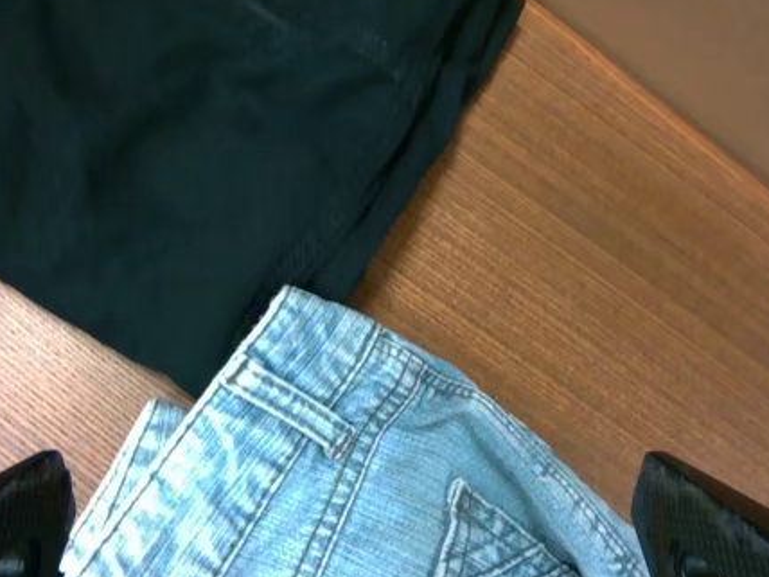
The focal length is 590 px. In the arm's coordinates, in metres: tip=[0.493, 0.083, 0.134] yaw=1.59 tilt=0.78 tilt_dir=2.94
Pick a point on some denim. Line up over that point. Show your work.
Denim: at (439, 520)
Going straight down, the gripper lands at: (276, 468)
Gap right in the image ~ 0.059 m
Gap up in the image ~ -0.018 m
Image right, in the arm's axes = (cos(yaw), sin(yaw)) = (cos(1.59), sin(1.59)) = (-0.019, 1.000)
Image up, in the arm's axes = (-sin(yaw), cos(yaw)) = (-1.000, -0.019)
Move = gap right * image right + gap up * image up = 0.059 * (-0.019, 1.000) + (-0.018) * (-1.000, -0.019) = (0.017, 0.059) m
New position = tip + move = (0.493, 0.083) + (0.017, 0.059) = (0.510, 0.142) m
Distance to move = sqrt(0.017**2 + 0.059**2) = 0.061 m
Lined up before moving (within 0.02 m)? 0.061 >= 0.02, so no
